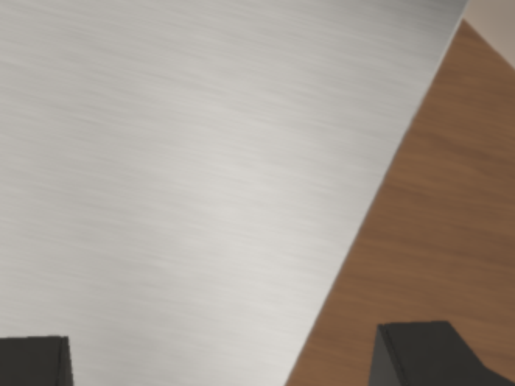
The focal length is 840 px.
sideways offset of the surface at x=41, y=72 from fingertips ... left by 4.8 centimeters
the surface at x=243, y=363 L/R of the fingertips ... right
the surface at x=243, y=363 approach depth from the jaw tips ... 20.9 centimeters
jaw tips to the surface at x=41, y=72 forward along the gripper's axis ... 21.5 centimeters
